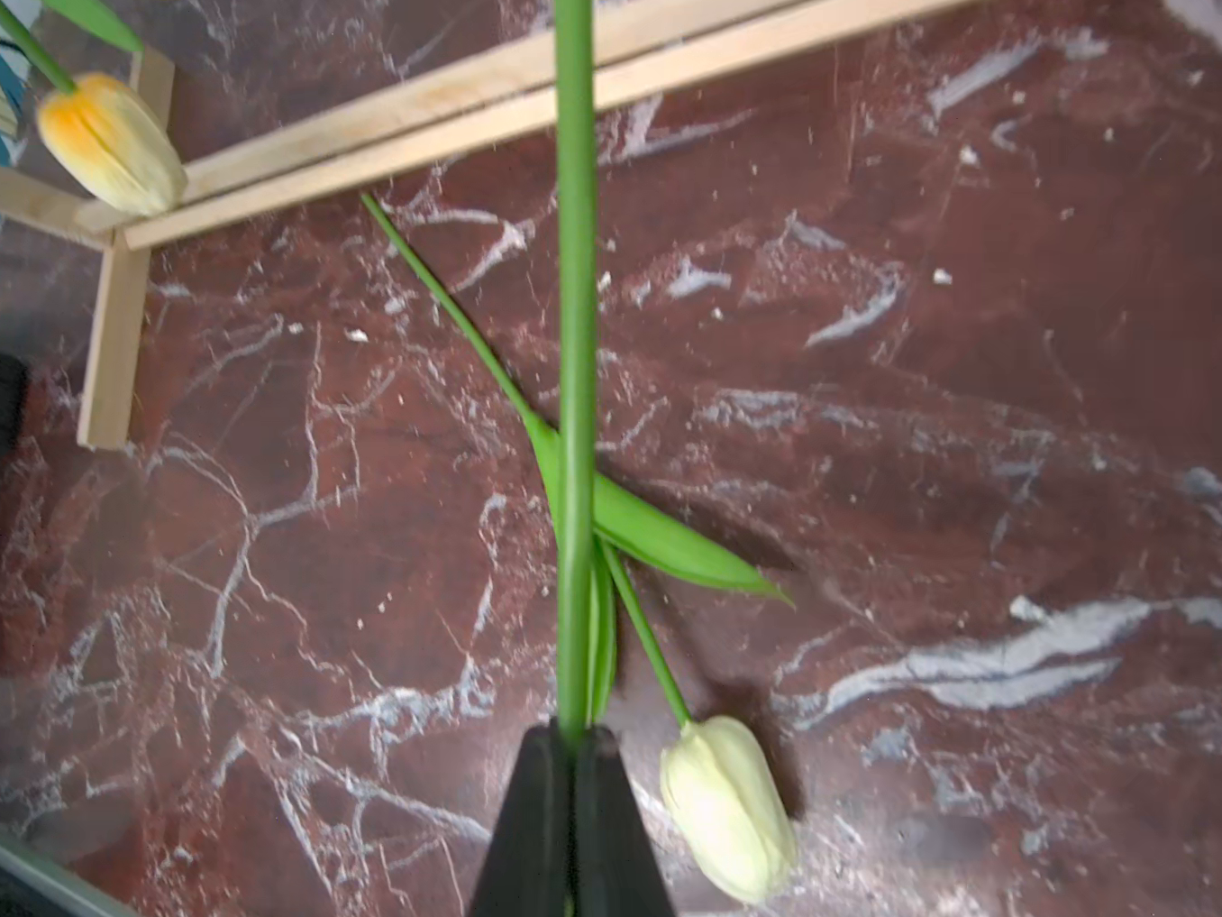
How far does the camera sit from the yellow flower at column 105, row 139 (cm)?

25.8cm

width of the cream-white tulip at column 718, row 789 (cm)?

3.1cm

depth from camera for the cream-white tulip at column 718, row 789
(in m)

0.184m

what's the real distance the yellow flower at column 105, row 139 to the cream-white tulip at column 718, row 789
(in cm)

33.1cm

